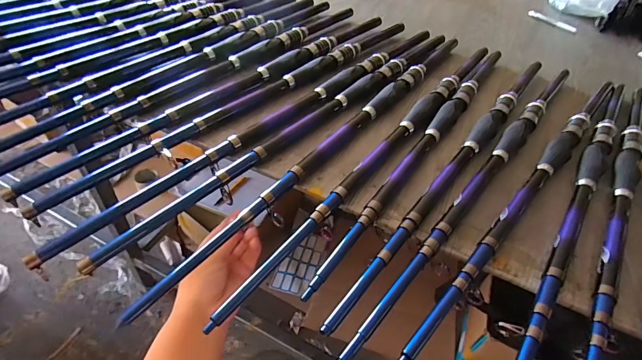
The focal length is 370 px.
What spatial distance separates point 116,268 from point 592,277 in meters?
1.273

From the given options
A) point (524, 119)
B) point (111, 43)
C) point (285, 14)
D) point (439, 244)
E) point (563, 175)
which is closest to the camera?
point (439, 244)

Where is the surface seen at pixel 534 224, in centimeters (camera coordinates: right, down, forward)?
(24.8, 5.2, 42.9)

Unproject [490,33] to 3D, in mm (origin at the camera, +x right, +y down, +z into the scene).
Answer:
(384, -333, 834)

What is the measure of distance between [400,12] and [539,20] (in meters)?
0.354

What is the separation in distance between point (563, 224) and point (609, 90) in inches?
15.71

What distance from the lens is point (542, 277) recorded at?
370mm

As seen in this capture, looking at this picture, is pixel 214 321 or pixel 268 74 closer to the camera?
pixel 214 321

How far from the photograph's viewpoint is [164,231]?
1104 mm

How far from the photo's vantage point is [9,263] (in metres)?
1.172

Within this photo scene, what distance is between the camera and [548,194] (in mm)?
466

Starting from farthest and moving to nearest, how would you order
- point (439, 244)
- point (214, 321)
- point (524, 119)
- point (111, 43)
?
point (111, 43), point (524, 119), point (439, 244), point (214, 321)

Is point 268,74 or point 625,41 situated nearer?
point 268,74

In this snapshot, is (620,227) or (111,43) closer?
(620,227)

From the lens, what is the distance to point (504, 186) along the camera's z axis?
47.2 centimetres

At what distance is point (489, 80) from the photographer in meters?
0.686

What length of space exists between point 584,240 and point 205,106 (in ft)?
1.693

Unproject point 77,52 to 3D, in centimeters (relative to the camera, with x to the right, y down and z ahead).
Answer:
(-39.6, -20.9, 60.0)

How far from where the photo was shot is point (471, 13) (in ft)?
3.017

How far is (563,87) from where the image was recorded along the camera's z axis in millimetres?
664

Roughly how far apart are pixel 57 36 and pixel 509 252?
0.766 m

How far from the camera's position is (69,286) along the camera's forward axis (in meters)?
1.164

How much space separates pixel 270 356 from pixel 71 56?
0.878 metres
